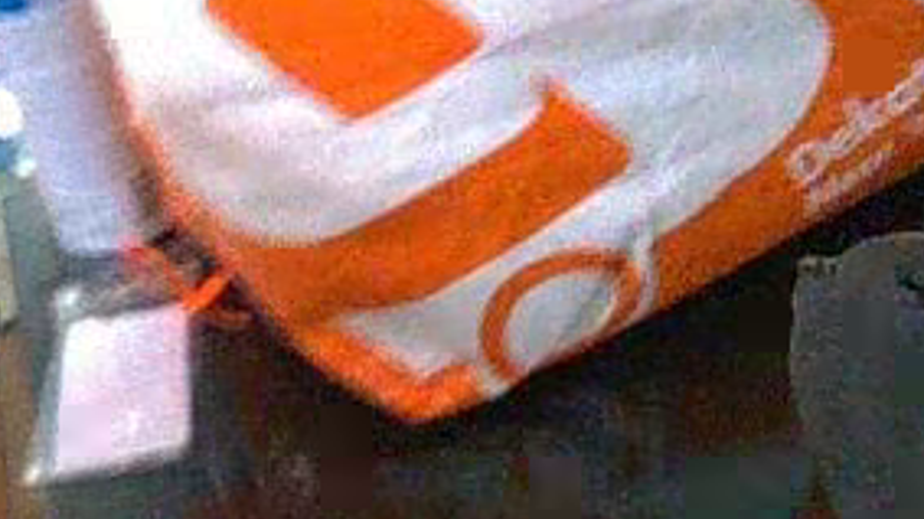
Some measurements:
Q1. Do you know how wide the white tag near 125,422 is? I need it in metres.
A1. About 0.050 m.

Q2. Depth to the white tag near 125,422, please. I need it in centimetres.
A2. About 48.1 cm.

